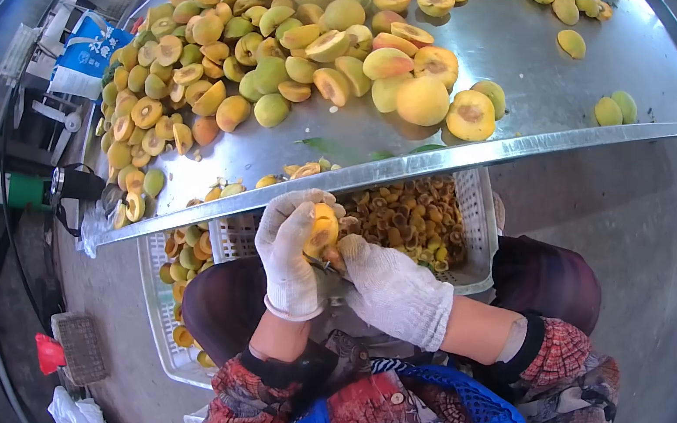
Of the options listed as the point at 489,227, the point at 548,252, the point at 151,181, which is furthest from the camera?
the point at 151,181

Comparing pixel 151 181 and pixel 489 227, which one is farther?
pixel 151 181

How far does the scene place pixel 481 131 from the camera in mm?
289

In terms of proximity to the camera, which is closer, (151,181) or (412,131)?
(412,131)

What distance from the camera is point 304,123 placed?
39.2cm

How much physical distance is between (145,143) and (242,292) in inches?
15.40

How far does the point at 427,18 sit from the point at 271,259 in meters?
0.454

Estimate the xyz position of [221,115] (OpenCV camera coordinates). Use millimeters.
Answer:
(-197, -162, 401)

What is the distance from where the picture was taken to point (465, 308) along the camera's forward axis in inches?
8.32

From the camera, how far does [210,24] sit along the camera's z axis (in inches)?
13.30

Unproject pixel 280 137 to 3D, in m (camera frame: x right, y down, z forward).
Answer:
(-0.090, -0.115, 0.396)

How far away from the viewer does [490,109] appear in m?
0.282

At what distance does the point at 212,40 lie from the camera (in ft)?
1.201

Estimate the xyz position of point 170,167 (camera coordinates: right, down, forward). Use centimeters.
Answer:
(-34.4, -9.0, 46.5)

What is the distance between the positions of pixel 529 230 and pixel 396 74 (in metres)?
0.619

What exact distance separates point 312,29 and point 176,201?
1.283 feet

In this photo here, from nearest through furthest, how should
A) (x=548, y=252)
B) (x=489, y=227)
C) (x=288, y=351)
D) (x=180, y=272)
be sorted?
(x=288, y=351) → (x=548, y=252) → (x=489, y=227) → (x=180, y=272)

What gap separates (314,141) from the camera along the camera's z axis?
0.380 m

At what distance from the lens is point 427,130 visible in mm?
337

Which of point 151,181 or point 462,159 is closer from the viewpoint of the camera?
point 462,159

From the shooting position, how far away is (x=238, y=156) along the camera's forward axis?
41.7 centimetres

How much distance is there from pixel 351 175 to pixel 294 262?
128mm

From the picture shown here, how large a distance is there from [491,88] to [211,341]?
530 millimetres
